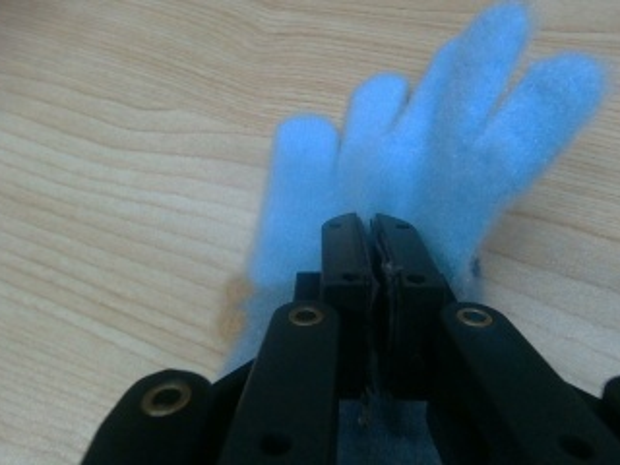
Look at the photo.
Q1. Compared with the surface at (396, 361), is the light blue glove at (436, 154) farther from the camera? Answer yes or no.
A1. Yes.

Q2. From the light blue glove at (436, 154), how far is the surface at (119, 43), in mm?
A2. 142

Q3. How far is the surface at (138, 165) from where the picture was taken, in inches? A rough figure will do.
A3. 6

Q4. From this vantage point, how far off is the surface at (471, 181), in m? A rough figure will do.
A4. 0.10

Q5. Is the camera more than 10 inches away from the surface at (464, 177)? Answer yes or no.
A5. No.

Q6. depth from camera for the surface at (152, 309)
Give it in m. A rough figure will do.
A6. 0.12

